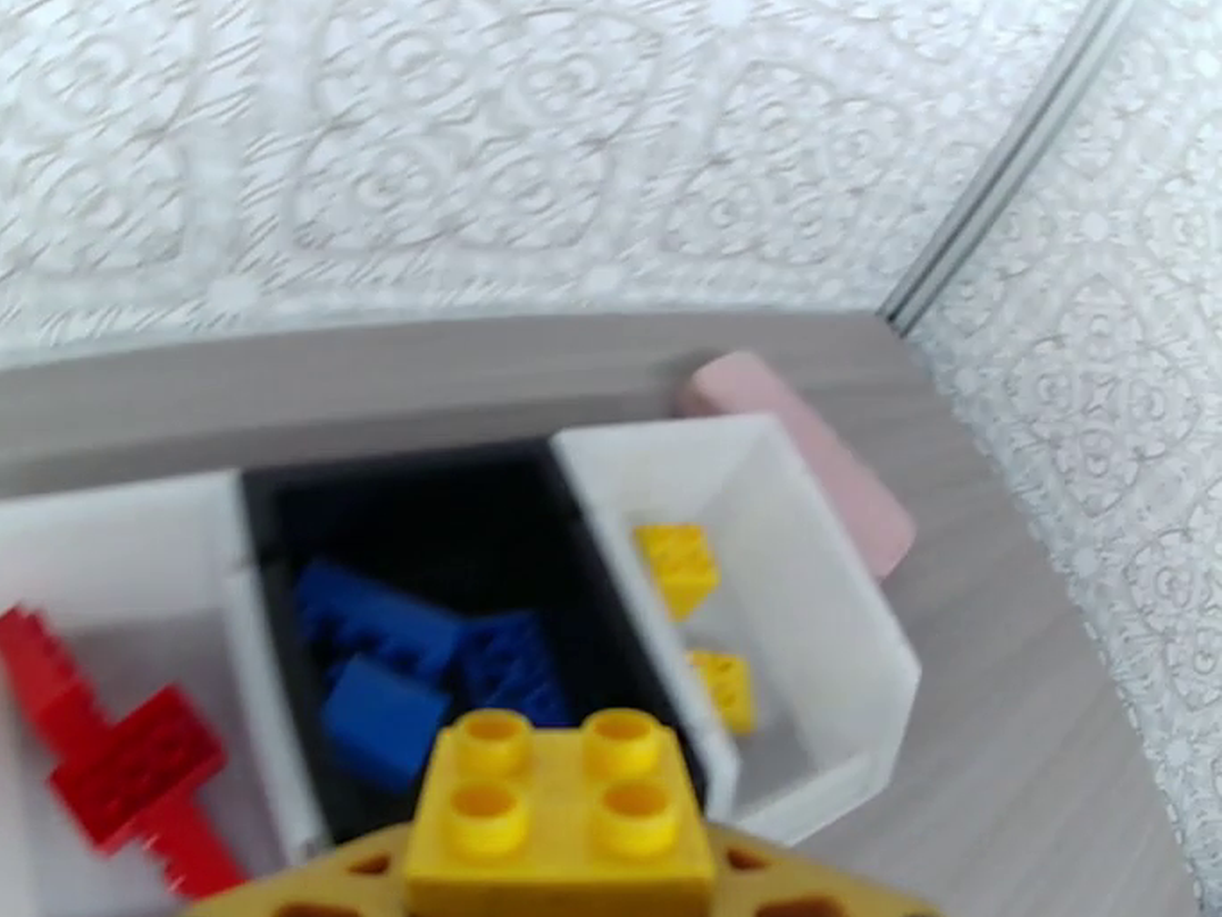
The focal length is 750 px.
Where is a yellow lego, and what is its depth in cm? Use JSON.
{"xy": [677, 553], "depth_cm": 32.6}
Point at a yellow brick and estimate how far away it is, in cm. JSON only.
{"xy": [560, 874], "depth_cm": 6.3}
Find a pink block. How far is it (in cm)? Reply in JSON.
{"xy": [733, 383], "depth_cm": 43.2}
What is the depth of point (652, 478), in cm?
32.8
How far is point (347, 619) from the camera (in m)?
0.263
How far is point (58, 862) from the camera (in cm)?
19.5
